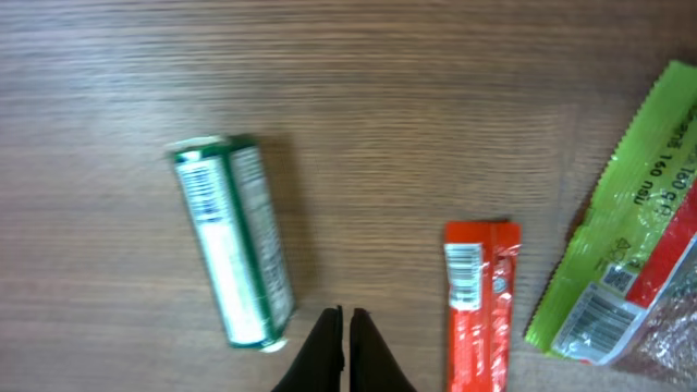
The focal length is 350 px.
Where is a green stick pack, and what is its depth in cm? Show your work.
Location: (234, 240)
Opposite edges: (201, 253), (278, 228)
Size in the image = sqrt((278 - 201)**2 + (253 - 228)**2) = 81 px
Real size ~ 3.7 cm
Depth = focal length * real size / size in the image = 350 * 3.7 / 81 = 16.0 cm
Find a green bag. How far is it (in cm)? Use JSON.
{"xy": [626, 250], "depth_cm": 15.2}
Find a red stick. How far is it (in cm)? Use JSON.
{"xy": [477, 299], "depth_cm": 17.2}
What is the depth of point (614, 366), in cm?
18.1
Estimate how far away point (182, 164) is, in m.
0.141
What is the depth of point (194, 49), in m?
0.161
